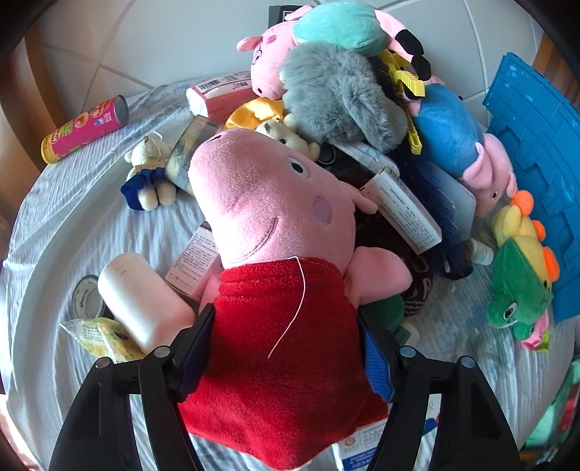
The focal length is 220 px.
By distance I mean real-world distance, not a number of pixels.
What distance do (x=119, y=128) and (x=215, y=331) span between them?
1.429ft

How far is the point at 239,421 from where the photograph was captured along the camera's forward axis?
71 mm

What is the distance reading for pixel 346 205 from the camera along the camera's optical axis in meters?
0.13

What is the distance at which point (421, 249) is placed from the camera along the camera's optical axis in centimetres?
15.5

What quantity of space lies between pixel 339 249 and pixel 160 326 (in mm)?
119

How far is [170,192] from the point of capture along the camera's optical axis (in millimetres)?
208

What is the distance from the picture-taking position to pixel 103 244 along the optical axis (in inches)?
7.57

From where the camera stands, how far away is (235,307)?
0.307 ft

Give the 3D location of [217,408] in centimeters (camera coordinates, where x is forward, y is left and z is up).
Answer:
(7.5, 3.0, -7.0)

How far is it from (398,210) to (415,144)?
0.09m

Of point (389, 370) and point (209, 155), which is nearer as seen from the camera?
point (389, 370)

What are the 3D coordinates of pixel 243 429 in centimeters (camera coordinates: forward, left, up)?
(7.0, 1.8, -7.7)

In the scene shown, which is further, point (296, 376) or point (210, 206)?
point (210, 206)

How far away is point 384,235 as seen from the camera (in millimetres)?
162

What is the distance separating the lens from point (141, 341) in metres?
0.12

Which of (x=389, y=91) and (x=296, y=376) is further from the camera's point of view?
(x=389, y=91)

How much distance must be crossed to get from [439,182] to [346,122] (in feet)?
0.36

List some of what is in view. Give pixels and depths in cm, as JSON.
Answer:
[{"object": "white bottle", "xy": [141, 294], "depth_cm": 12.8}, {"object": "grey furry plush", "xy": [337, 98], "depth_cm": 14.8}, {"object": "red dress", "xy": [276, 275], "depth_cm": 9.3}]
